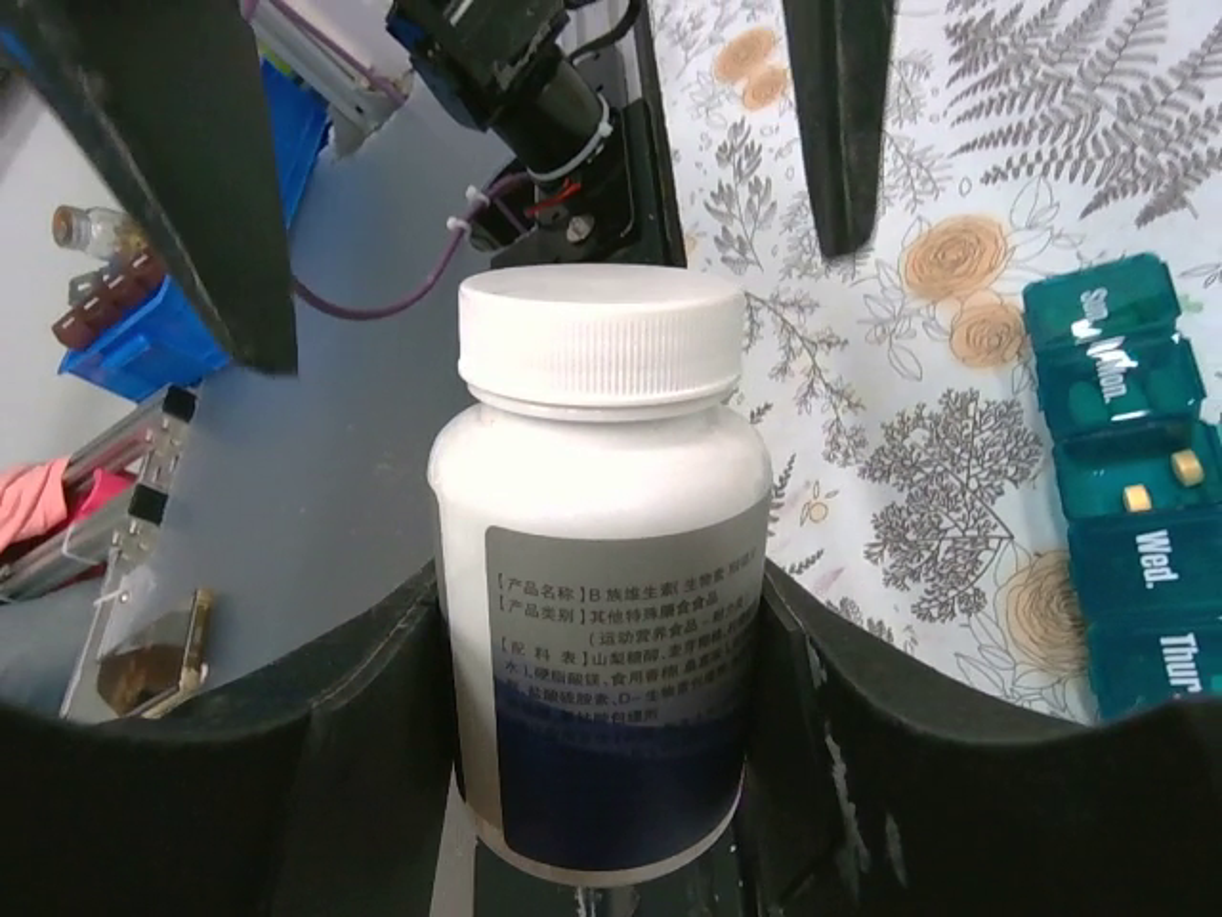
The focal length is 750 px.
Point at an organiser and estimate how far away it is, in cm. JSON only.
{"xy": [1121, 390], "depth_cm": 21.9}
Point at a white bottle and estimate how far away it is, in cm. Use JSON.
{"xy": [600, 486], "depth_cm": 9.1}
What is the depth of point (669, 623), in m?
0.10
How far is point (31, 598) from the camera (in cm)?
73.9
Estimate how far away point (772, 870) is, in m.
0.11
